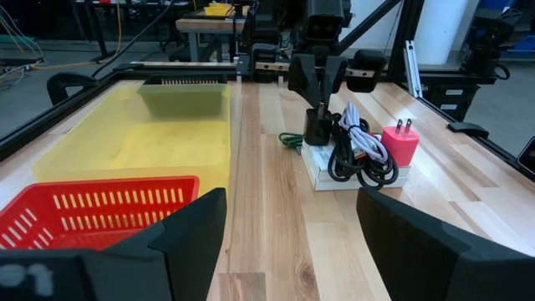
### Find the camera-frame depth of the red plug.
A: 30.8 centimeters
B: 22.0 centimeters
A: 30.8 centimeters

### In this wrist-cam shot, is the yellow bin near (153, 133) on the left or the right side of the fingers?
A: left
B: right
A: left

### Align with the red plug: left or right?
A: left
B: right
B: right

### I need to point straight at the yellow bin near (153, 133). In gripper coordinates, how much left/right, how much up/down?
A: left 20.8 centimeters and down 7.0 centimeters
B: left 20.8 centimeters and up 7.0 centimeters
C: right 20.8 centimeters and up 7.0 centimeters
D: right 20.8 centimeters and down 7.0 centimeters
A: left 20.8 centimeters and down 7.0 centimeters

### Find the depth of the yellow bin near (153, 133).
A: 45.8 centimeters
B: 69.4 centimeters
A: 45.8 centimeters

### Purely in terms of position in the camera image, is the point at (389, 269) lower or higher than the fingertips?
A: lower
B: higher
A: lower

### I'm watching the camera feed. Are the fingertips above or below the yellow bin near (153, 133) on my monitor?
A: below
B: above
A: below

